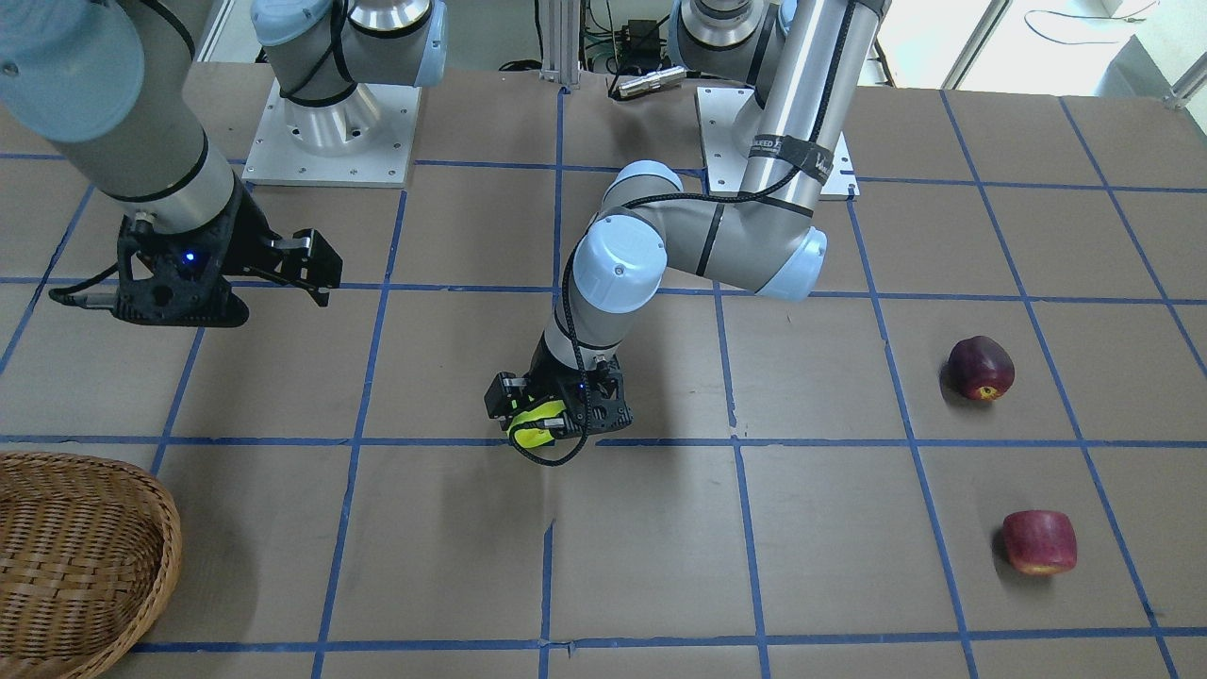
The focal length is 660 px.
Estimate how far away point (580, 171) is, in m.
1.090
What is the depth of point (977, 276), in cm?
102.5
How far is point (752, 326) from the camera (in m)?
0.954
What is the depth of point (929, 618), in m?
0.766
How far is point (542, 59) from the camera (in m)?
1.135
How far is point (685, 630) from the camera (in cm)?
74.7
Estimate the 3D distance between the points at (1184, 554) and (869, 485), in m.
0.393
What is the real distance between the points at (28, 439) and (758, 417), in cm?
93.1
